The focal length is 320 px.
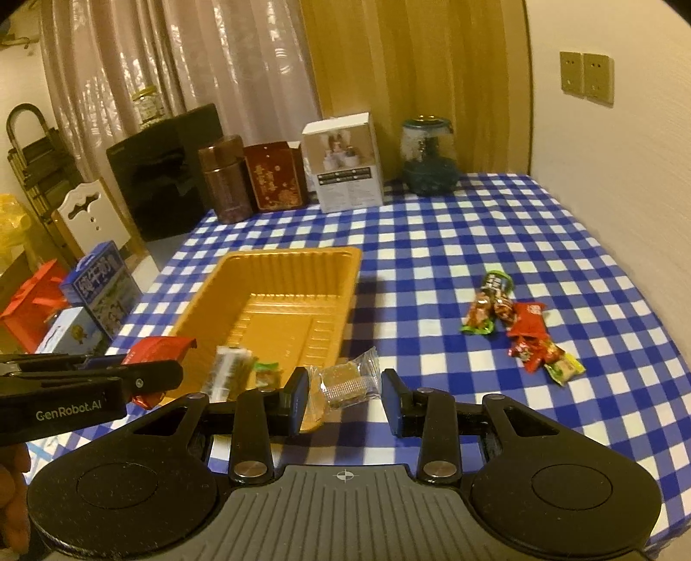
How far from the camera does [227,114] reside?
1.417 meters

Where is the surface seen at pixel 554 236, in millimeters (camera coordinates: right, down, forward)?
(381, -114, 487)

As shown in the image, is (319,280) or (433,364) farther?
(319,280)

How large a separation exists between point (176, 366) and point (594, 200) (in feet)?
2.205

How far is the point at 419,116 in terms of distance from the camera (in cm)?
59.2

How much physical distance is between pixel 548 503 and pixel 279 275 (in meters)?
0.461

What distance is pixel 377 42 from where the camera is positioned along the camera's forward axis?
539 millimetres

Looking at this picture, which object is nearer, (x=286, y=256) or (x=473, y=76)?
(x=286, y=256)

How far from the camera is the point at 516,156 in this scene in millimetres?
684

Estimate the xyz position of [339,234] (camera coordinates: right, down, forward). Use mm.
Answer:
(-8, -123, 605)

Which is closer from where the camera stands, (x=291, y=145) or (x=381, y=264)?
(x=381, y=264)

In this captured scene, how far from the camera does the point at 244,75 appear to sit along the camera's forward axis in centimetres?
127.1

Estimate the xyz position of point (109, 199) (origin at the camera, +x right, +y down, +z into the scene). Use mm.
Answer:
(-1172, -497, 1246)

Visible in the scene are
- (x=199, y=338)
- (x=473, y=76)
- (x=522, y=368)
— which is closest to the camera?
(x=522, y=368)

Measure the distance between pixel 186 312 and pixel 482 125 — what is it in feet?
2.429

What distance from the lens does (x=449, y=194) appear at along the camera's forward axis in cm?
66.0

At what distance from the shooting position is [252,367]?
383mm

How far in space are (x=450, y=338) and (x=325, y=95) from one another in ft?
1.968

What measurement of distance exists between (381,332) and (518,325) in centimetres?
16.8

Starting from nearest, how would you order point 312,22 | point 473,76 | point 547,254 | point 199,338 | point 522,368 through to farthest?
1. point 522,368
2. point 199,338
3. point 547,254
4. point 312,22
5. point 473,76

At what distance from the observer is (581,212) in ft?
1.642

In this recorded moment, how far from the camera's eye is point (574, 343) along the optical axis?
0.318 meters

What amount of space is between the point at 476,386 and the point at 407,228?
0.347 meters
